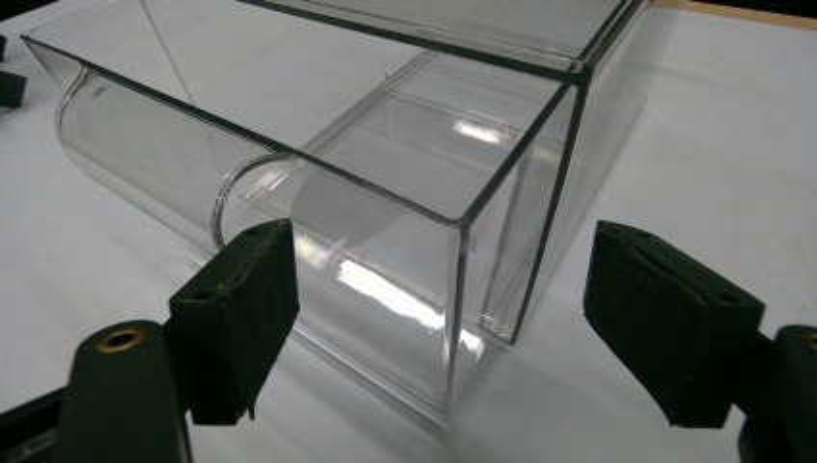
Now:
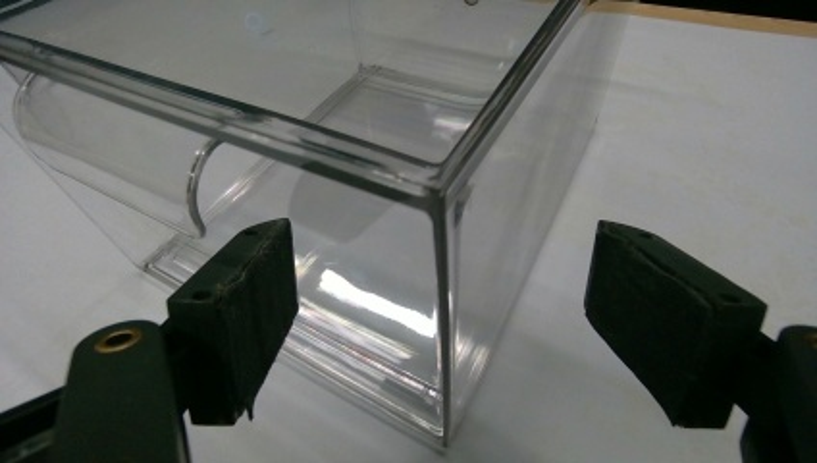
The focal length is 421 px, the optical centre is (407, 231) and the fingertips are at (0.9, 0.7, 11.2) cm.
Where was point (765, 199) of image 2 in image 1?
[800, 174]
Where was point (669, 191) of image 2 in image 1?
[711, 165]
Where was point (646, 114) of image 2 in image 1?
[692, 98]
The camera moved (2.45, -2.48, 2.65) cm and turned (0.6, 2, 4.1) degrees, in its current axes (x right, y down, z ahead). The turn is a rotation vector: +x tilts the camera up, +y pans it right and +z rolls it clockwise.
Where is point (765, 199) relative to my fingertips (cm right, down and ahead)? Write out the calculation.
Match in image 1: (800, 174)
Lens distortion: small
With the camera's turn undone = (800, 174) rotated by (-0.6, -2, -4.1) degrees = (768, 154)
Parallax in y = 154 − 199 = -45 px
Pixels from centre = 154 − 231 = -77 px
Depth = (focal length × move down − pixels from centre × move ahead) / parallax = (421 × (-2.48) − (-77) × 2.65) / (-45) = (-1044.08 − (-204.05)) / (-45) = -840.03 / (-45) = 18.7 cm
Right of the camera ≈ 16.1 cm
Down from the camera ≈ -1.4 cm
Offset = (right, down, depth) − fingertips = (16.1, -1.4, 18.7) − (0.9, 0.7, 11.2) = (15.2, -2.1, 7.5) cm
Between the fingers? no
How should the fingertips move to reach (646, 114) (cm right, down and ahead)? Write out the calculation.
Match in image 1: (692, 98)
Lens distortion: small
With the camera's turn undone = (692, 98) rotated by (-0.6, -2, -4.1) degrees = (660, 87)
Parallax in y = 87 − 114 = -27 px
Pixels from centre = 87 − 231 = -144 px
Depth = (focal length × move down − pixels from centre × move ahead) / parallax = (421 × (-2.48) − (-144) × 2.65) / (-27) = (-1044.08 − (-381.6)) / (-27) = -662.48 / (-27) = 24.5 cm
Right of the camera ≈ 14.1 cm
Down from the camera ≈ -6.8 cm
Offset = (right, down, depth) − fingertips = (14.1, -6.8, 24.5) − (0.9, 0.7, 11.2) = (13.2, -7.5, 13.3) cm
Between the fingers? no
